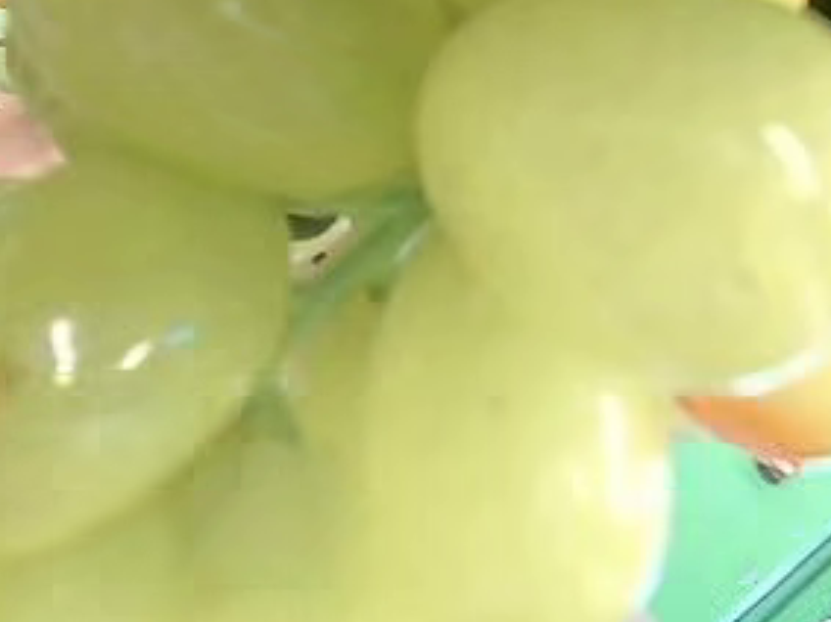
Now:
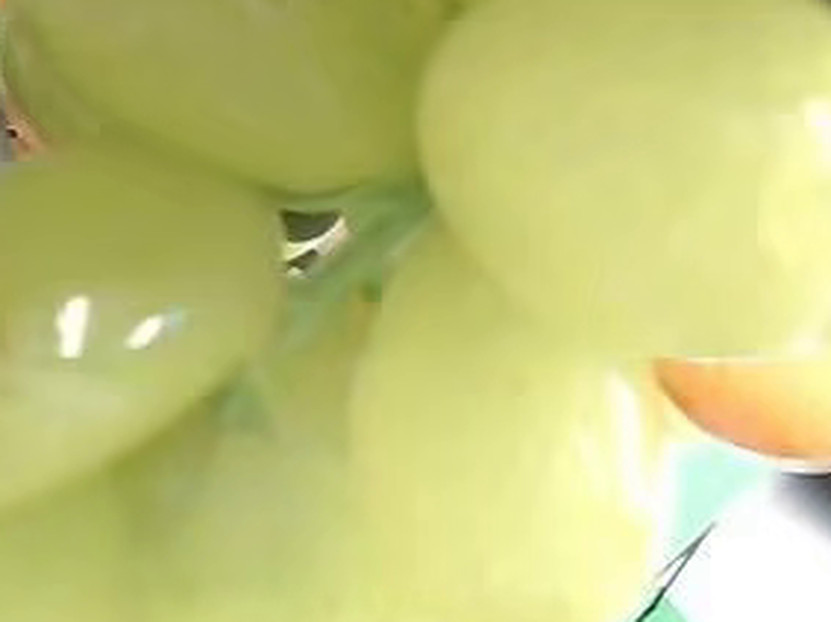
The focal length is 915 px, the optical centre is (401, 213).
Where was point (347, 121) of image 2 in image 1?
moved
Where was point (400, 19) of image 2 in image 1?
moved
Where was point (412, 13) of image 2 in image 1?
moved
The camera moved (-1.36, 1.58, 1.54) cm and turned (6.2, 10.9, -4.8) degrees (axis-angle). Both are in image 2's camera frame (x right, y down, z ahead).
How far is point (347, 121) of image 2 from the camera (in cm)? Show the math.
In image 1: it moved, so can't triangulate
Estimated depth: about 7.1 cm
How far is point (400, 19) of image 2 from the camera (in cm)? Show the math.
In image 1: it moved, so can't triangulate
Estimated depth: about 7.2 cm
